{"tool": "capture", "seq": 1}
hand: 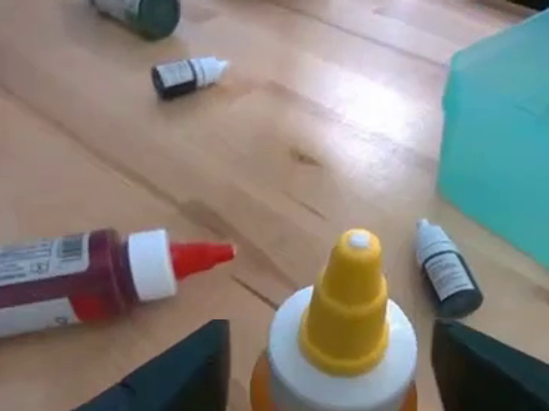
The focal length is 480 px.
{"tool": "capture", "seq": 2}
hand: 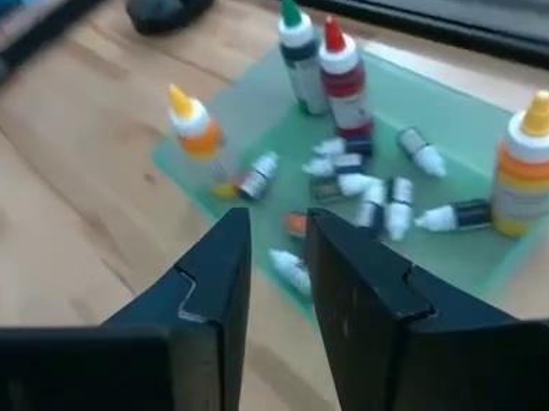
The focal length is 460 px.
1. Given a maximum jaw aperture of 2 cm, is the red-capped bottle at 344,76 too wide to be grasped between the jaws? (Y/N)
Y
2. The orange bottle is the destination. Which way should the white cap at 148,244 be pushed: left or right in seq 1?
right
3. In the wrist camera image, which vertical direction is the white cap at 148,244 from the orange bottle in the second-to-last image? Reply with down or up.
up
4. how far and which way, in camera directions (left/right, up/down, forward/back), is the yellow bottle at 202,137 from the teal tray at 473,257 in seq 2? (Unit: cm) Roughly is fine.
left 19 cm, then up 8 cm, then forward 4 cm
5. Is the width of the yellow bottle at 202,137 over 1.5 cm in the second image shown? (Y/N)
Y
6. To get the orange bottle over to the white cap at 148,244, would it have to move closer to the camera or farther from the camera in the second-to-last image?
farther
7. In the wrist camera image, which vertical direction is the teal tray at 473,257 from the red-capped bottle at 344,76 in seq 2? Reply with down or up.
down
